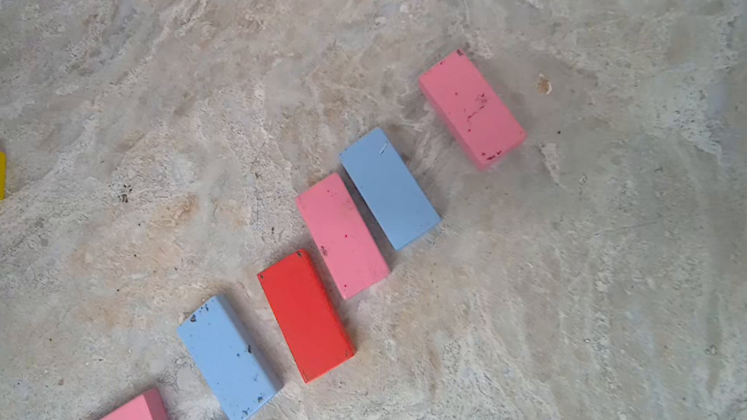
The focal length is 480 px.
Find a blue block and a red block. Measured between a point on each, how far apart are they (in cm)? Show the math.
Blue block: pixel (400, 206), depth ≈ 25.8 cm
Red block: pixel (305, 315), depth ≈ 25.7 cm
Difference across the image ≈ 7.4 cm
Depth difference = 25.8 − 25.7 = 0.1 cm
Straight-line distance = √(difference across the image² + depth difference²) = √(7.4² + 0.1²) = 7.4 cm
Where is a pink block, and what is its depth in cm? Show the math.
Pixel: (357, 265)
Edge pixels: (314, 185), (368, 287)
Size in the image = √((368 − 314)² + (287 − 185)²) = 115 px
Physical size ≈ 5.9 cm
Depth = focal length × physical size / size in the image = 480 × 5.9 / 115 = 24.6 cm
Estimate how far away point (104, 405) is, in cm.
28.1
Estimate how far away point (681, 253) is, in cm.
24.3
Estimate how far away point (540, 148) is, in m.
0.27
